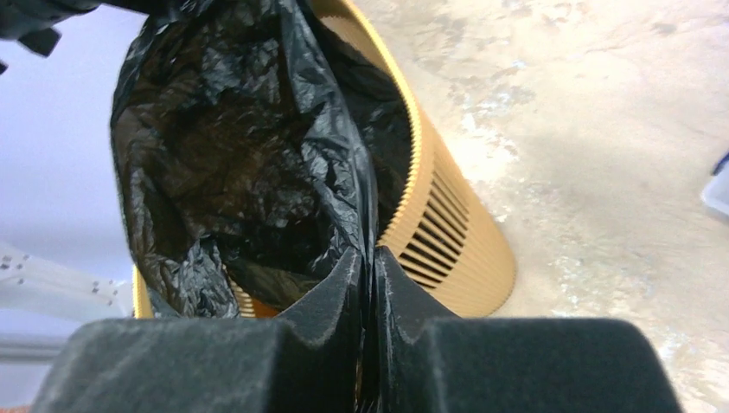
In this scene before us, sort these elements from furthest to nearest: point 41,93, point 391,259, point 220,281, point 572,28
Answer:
1. point 41,93
2. point 572,28
3. point 220,281
4. point 391,259

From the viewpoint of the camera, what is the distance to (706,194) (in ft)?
1.052

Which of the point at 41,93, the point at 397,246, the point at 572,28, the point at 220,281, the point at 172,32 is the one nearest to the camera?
the point at 397,246

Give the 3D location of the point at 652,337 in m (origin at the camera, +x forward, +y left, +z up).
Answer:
(0.333, -0.265, -0.120)

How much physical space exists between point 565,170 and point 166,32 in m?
0.414

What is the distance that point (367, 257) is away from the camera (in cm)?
13.3

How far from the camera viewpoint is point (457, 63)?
1.874ft

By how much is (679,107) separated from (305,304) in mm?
474

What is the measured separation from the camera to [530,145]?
462mm

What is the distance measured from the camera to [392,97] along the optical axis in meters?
0.244

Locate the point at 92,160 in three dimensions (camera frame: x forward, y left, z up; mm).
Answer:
(734, 529, 89)

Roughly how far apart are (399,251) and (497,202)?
1.063ft

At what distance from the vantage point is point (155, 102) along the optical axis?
0.887 ft

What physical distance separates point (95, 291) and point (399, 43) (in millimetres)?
612

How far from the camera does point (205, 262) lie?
0.758ft

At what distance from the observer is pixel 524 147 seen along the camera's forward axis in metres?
0.465

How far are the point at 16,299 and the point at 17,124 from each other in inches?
14.03

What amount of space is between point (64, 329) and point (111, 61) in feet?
1.899

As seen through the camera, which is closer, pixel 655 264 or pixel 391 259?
pixel 391 259

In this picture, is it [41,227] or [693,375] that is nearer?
[693,375]

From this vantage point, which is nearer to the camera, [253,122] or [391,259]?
[391,259]

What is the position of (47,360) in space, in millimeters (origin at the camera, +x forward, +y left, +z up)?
(818, 691, -336)

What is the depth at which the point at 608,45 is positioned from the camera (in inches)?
17.73
